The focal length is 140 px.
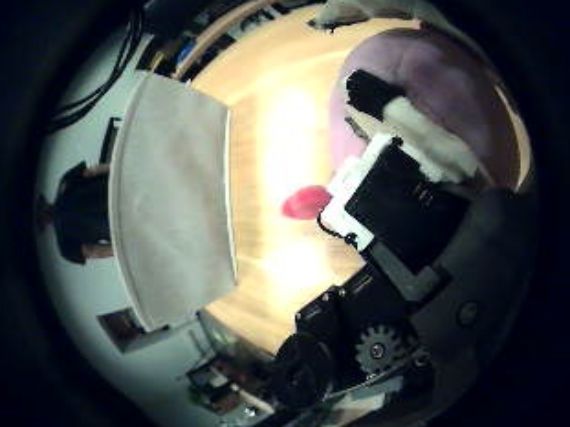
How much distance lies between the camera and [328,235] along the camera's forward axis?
0.133m

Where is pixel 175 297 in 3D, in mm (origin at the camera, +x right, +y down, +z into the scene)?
(-131, 103, 120)

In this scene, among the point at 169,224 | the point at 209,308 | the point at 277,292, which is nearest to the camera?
the point at 169,224

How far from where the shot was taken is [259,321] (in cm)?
20.1

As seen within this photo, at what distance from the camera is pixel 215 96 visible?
0.220 metres

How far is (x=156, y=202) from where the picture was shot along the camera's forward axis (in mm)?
112

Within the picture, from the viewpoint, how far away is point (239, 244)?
203 mm

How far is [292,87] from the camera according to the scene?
134mm

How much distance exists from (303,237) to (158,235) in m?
0.158

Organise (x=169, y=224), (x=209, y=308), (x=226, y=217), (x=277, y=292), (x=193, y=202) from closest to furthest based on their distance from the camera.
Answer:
(x=169, y=224) → (x=193, y=202) → (x=277, y=292) → (x=226, y=217) → (x=209, y=308)

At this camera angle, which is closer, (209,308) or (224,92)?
(224,92)

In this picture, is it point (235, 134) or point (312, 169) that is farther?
point (235, 134)

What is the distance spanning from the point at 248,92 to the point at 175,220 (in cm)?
21.8

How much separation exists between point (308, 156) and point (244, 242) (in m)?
0.145

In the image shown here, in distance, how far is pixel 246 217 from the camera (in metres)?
0.189

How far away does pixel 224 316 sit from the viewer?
0.264 metres

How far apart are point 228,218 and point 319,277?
0.152m

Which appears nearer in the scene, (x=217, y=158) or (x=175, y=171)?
(x=175, y=171)

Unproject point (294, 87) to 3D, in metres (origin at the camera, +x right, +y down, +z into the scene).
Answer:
(0.012, -0.159, 0.133)

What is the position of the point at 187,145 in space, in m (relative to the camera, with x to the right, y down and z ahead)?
(-0.124, -0.086, 0.141)

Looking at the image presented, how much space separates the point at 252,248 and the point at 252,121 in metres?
0.181

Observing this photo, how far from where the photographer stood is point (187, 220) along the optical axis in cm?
14.6

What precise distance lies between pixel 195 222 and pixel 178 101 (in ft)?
0.542
